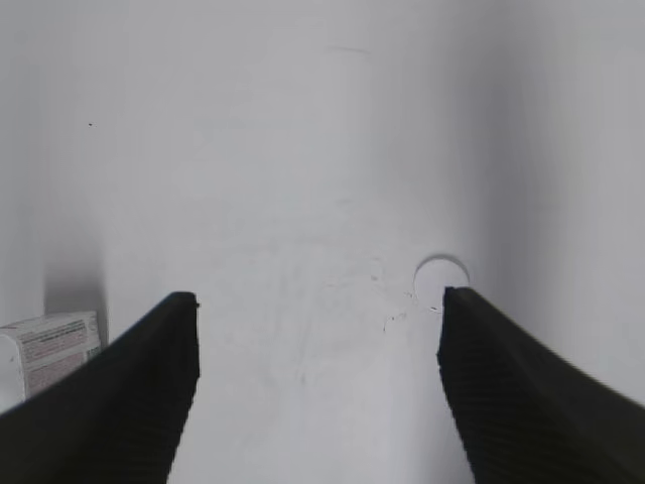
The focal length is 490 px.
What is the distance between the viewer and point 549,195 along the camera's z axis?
0.344m

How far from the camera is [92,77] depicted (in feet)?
1.376

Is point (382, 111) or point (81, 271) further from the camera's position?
point (81, 271)

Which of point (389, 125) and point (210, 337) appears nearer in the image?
point (389, 125)

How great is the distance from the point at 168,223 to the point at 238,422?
172 millimetres

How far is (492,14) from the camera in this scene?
1.137 feet

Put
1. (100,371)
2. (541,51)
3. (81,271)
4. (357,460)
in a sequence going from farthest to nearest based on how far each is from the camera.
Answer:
(81,271) → (357,460) → (541,51) → (100,371)

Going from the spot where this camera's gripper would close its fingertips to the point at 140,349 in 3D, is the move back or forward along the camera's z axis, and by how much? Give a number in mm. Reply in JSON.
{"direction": "back", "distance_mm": 31}

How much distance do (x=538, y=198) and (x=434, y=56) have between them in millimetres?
124

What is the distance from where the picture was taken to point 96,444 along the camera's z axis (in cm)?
7.0

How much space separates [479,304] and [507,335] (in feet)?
0.047

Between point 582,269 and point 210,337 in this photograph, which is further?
point 210,337

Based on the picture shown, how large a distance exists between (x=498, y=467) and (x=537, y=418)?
0.86 inches

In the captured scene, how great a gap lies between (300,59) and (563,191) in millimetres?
213

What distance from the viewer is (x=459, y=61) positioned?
0.353 m

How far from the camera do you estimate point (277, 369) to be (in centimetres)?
39.4

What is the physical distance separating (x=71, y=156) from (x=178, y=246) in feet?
0.410

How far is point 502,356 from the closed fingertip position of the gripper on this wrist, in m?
0.047

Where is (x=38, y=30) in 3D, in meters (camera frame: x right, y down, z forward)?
(-0.246, -0.166, 0.429)

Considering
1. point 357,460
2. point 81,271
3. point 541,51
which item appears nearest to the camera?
point 541,51

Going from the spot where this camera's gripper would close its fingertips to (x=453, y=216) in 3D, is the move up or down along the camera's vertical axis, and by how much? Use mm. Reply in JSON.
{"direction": "up", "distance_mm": 31}

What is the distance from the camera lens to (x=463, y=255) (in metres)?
0.359

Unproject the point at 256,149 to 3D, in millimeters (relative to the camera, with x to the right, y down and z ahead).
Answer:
(-54, -58, 390)

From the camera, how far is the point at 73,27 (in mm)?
421

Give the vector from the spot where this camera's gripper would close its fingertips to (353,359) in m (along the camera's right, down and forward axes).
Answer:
(0.023, 0.079, 0.259)

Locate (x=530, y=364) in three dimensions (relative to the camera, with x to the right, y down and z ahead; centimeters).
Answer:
(3.5, 2.4, 8.4)

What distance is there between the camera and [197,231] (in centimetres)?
40.5
